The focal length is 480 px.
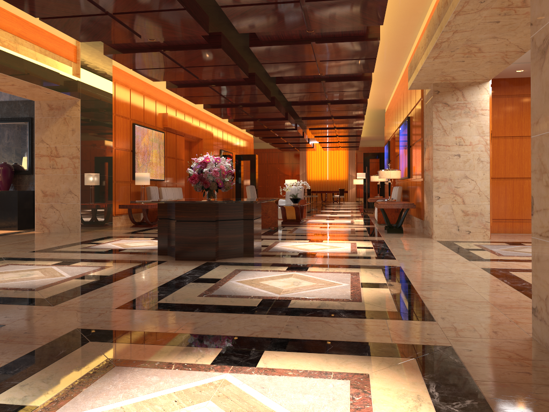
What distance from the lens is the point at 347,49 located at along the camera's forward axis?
8182 mm

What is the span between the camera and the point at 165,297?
391 centimetres

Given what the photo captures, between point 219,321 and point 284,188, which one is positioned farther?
point 284,188

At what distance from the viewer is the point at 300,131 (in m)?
20.8

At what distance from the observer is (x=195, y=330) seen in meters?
2.98

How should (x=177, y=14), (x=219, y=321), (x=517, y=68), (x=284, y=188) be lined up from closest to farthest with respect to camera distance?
(x=219, y=321)
(x=177, y=14)
(x=517, y=68)
(x=284, y=188)

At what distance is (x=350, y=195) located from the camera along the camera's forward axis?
32.7 meters

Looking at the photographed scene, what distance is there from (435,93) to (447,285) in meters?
4.88

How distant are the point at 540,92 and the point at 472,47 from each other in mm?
3908

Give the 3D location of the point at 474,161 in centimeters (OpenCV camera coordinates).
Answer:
(346, -44, 824)

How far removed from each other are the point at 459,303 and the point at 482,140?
5.31 metres

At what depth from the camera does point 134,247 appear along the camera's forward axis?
288 inches

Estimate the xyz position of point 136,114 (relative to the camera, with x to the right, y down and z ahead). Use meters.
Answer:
(-3.60, -1.90, 12.44)

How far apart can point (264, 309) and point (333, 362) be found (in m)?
1.14

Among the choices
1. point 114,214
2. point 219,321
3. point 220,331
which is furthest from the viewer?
point 114,214

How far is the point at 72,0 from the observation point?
19.8 feet

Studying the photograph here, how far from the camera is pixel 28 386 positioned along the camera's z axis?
7.04ft

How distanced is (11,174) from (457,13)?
10026 millimetres

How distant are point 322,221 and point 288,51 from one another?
5829 mm

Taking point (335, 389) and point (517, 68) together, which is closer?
point (335, 389)

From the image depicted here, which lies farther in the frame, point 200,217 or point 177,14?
point 177,14

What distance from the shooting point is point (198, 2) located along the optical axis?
27.3ft

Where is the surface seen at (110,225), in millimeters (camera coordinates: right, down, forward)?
(-3776, 877, 10951)
